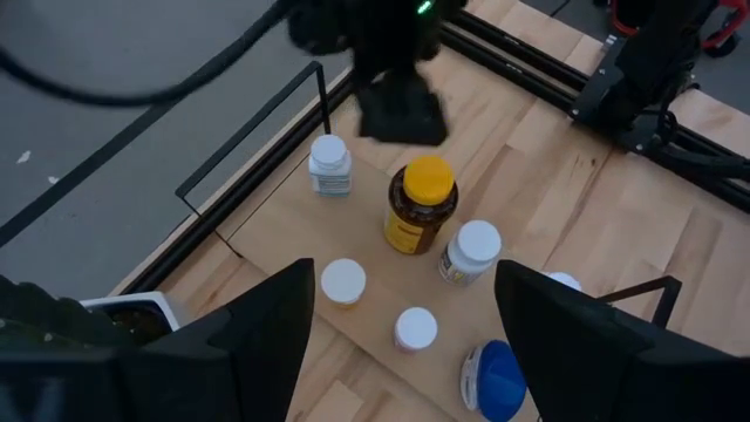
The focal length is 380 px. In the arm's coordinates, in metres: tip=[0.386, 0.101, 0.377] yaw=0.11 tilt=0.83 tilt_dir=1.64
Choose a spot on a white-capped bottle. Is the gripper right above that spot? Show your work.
White-capped bottle: pixel (470, 256)
Going straight down, the gripper lands at: (372, 379)
Gap right in the image ~ 0.090 m
Gap up in the image ~ 0.101 m
Image right, in the arm's axes = (cos(yaw), sin(yaw)) = (cos(0.11), sin(0.11)) = (0.994, 0.110)
Image up, in the arm's axes = (-sin(yaw), cos(yaw)) = (-0.110, 0.994)
Move = gap right * image right + gap up * image up = 0.090 * (0.994, 0.110) + 0.101 * (-0.110, 0.994) = (0.078, 0.110) m
Goal = tip + move = (0.386, 0.101) + (0.078, 0.110) = (0.464, 0.211) m
Length of the move = sqrt(0.078**2 + 0.110**2) = 0.135 m
Lined up (within 0.02 m)? 0.135 >= 0.02, so no
